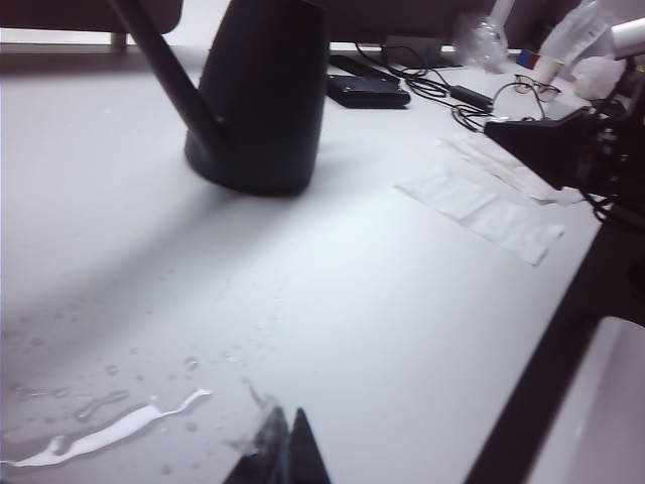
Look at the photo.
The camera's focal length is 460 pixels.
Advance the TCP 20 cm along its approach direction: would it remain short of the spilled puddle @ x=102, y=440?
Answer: No
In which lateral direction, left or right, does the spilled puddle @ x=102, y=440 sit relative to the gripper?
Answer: Left
